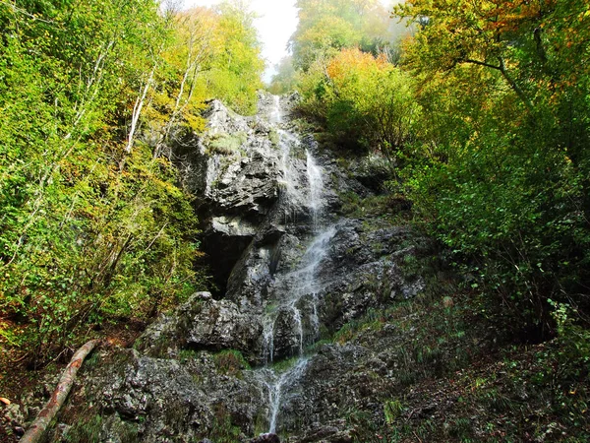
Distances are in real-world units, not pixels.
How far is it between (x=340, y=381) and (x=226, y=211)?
32.2 ft

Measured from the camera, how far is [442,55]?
9336mm

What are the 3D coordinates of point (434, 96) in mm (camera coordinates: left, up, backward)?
(-4964, 4438, -11203)

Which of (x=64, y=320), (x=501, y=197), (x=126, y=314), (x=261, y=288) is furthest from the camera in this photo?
(x=261, y=288)

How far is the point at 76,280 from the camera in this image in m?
6.82

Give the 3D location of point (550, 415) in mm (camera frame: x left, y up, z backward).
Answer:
(-3038, -2312, -3738)

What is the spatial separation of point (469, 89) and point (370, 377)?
907 cm

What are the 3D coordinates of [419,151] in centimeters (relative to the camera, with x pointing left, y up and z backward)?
(-526, 298, -1329)

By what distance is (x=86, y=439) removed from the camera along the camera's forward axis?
5371mm

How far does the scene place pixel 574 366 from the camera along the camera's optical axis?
398cm

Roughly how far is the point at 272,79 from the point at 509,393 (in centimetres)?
4733

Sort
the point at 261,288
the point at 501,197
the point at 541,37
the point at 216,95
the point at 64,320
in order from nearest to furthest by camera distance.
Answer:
1. the point at 501,197
2. the point at 64,320
3. the point at 541,37
4. the point at 261,288
5. the point at 216,95

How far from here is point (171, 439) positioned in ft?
19.5

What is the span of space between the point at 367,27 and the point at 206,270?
3557 cm

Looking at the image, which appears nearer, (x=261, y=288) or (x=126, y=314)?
(x=126, y=314)

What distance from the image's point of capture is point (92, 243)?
754cm

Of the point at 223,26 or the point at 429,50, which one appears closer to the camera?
the point at 429,50

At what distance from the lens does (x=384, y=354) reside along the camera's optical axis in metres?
7.04

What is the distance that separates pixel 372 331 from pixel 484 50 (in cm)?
842

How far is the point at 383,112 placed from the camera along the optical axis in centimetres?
1591

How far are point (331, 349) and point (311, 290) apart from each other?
3.50 metres

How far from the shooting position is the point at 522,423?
384 centimetres

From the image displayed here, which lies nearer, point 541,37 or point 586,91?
point 586,91
